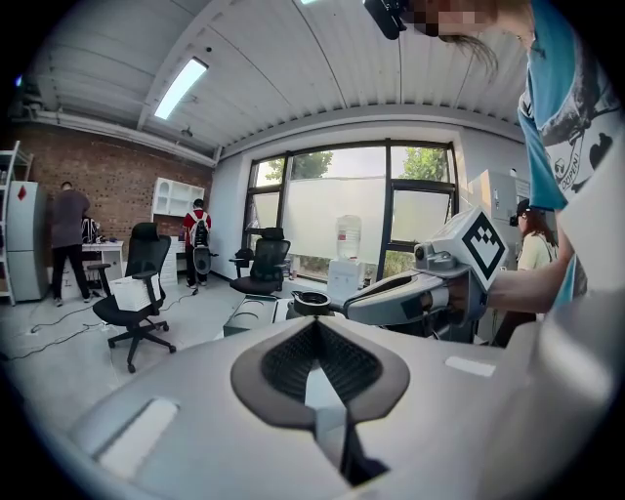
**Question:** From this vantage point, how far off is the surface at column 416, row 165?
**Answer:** Roughly 64.3 inches.

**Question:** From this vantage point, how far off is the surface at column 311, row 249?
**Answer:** Roughly 90.4 inches.

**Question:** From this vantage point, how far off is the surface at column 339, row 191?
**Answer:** Roughly 81.4 inches.

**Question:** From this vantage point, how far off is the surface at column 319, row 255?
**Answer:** Roughly 88.1 inches.

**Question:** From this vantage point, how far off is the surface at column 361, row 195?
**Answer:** Roughly 76.2 inches.

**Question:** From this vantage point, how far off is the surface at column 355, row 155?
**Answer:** Roughly 76.8 inches.

